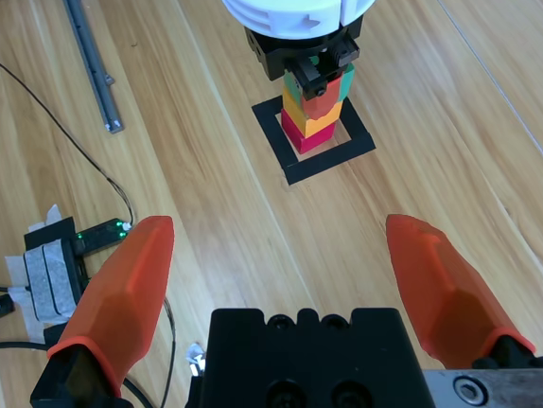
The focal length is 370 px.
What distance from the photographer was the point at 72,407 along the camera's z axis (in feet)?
0.24

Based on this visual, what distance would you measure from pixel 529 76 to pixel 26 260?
57.1cm

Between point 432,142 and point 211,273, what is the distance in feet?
0.89

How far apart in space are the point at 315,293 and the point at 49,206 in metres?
0.30

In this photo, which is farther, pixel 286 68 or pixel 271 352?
pixel 286 68

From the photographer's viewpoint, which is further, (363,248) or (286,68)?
(363,248)

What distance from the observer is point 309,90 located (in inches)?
8.76

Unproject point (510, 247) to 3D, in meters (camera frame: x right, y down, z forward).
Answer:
(0.238, 0.043, 0.369)

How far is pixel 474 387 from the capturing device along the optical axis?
73 mm

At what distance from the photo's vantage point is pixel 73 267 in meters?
0.36

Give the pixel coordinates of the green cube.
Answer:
[346, 83]

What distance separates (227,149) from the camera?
16.05 inches

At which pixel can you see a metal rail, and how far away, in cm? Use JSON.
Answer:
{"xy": [86, 53], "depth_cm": 43.0}

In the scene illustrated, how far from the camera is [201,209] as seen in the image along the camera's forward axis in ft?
1.29

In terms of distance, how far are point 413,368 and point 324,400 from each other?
1.9 cm

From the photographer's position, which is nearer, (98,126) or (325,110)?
(325,110)

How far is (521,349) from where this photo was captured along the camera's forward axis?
0.09 meters

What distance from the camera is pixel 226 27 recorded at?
446 millimetres

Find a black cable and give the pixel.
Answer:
(59, 125)

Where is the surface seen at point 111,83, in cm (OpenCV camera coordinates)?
(-18.9, -14.2, 43.3)
